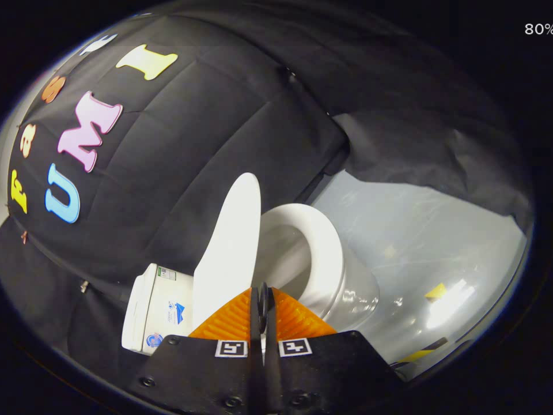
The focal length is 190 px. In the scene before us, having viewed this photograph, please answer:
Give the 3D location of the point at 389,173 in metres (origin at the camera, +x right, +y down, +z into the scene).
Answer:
(0.646, -0.220, 0.897)

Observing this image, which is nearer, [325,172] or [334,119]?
[334,119]

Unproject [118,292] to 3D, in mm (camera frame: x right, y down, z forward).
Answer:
(-1127, 713, 818)

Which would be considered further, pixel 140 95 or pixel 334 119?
pixel 334 119

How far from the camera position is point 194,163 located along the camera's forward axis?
0.716 meters

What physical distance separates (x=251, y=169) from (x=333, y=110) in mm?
539

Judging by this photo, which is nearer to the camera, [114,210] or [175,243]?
[114,210]

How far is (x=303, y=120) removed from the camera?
2.582ft

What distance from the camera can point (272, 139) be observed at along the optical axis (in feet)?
2.597

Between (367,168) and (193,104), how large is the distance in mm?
997

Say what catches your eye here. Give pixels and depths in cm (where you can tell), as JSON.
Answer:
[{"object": "seat ring", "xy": [321, 253]}, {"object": "tank", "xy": [158, 309], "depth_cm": 36.1}, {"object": "pale floor", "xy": [435, 242]}, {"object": "black cloth wall", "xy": [210, 114], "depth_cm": 62.9}, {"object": "open bowl", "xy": [284, 260]}, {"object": "toilet lid", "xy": [227, 253]}]

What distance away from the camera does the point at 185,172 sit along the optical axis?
2.371 feet

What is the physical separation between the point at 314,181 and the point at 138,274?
1.297 m

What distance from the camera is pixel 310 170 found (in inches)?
37.93

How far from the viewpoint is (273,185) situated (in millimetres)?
926

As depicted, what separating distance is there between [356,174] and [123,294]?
1.910 m

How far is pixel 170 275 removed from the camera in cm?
50.8

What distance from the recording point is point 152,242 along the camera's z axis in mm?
821
